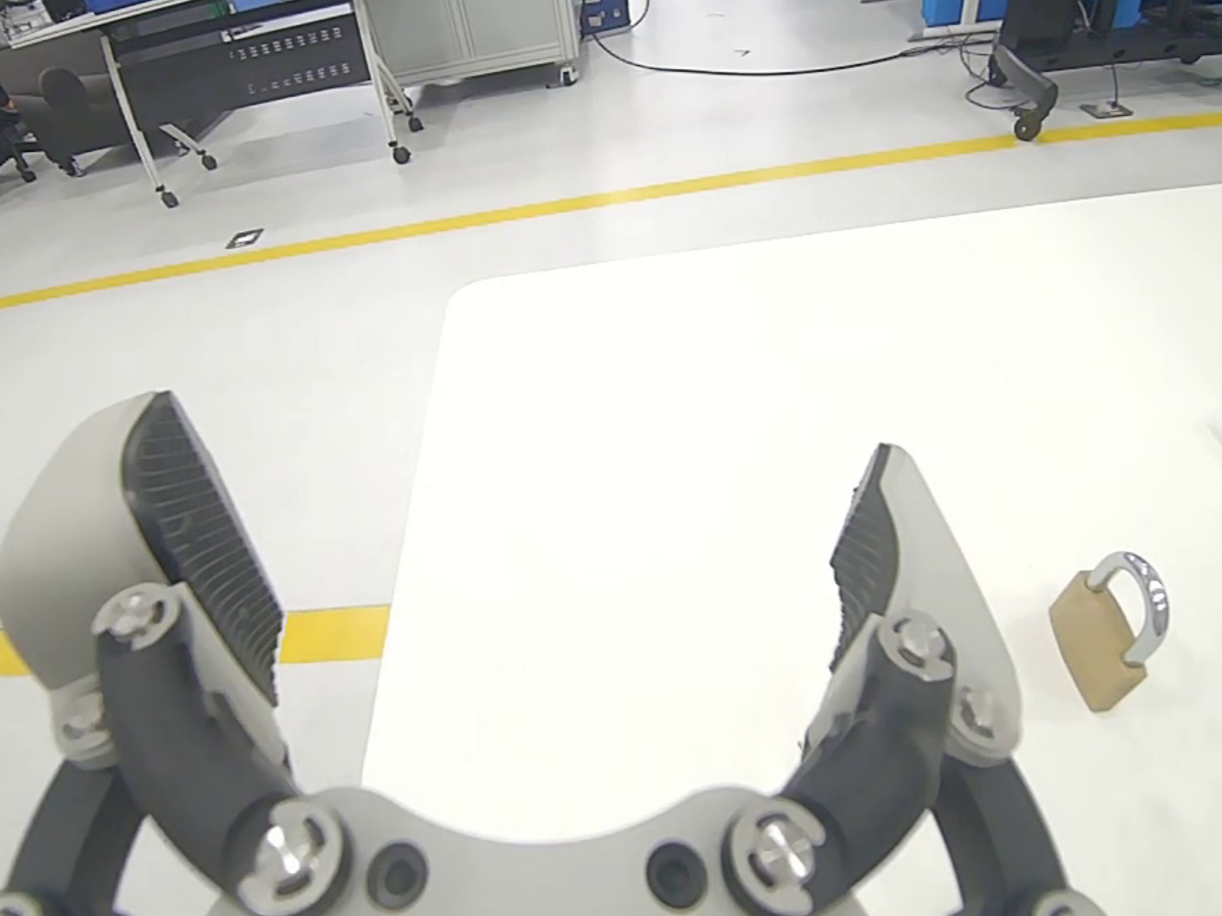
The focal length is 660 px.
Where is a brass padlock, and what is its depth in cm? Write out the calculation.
Location: (1105, 655)
Edges: (1085, 571), (1144, 679)
Size in pixels = √((1144 - 1085)² + (679 - 571)²) = 123 px
Actual size ≈ 4.2 cm
Depth = focal length × actual size / size in pixels = 660 × 4.2 / 123 = 22.5 cm
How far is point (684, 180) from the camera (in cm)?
219.9
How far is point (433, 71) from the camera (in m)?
3.051
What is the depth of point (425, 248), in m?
2.161
